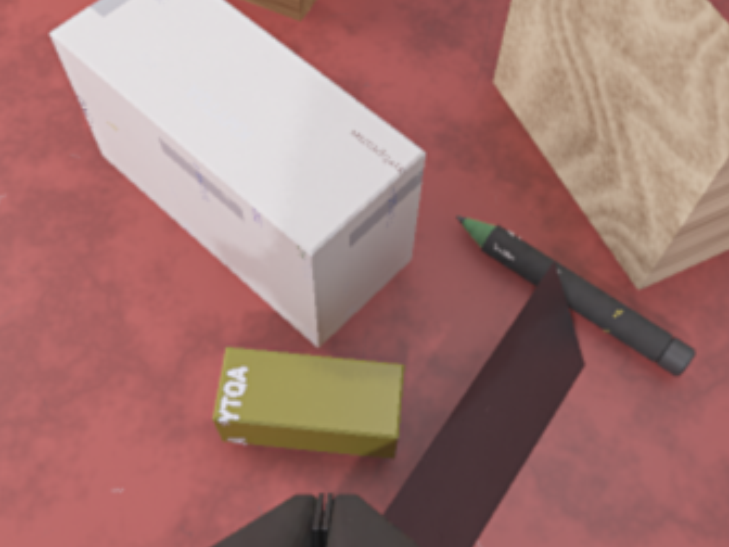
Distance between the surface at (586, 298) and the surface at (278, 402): 10.3 centimetres
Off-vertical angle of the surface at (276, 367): 90 deg
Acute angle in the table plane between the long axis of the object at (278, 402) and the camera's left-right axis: 6 deg
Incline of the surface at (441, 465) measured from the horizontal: 64 deg
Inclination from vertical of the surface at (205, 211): 0 deg
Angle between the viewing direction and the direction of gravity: 28 deg
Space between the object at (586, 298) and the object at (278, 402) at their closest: 5.4 centimetres
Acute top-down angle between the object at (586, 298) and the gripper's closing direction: 38 deg
